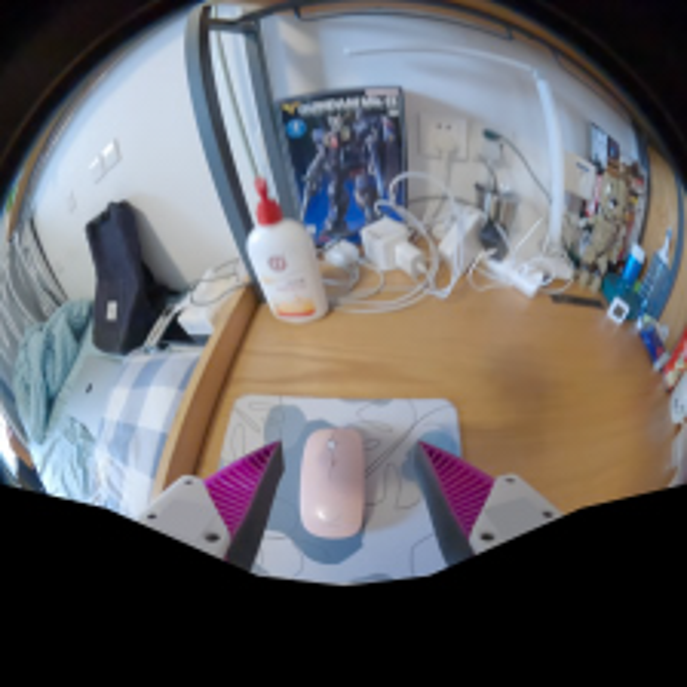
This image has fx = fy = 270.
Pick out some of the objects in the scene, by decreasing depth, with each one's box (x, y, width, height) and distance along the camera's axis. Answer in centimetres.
1. white power adapter: [362, 218, 46, 52], 40.1 cm
2. white power adapter: [396, 242, 30, 37], 38.9 cm
3. white wall socket: [420, 113, 49, 46], 34.1 cm
4. white power adapter: [439, 205, 49, 71], 34.0 cm
5. white power strip: [485, 261, 61, 36], 33.9 cm
6. Gundam model box: [276, 86, 132, 159], 33.7 cm
7. white lotion bottle: [245, 178, 83, 144], 28.7 cm
8. pink computer mouse: [301, 429, 64, 111], 21.2 cm
9. mouse pad: [221, 396, 239, 187], 19.5 cm

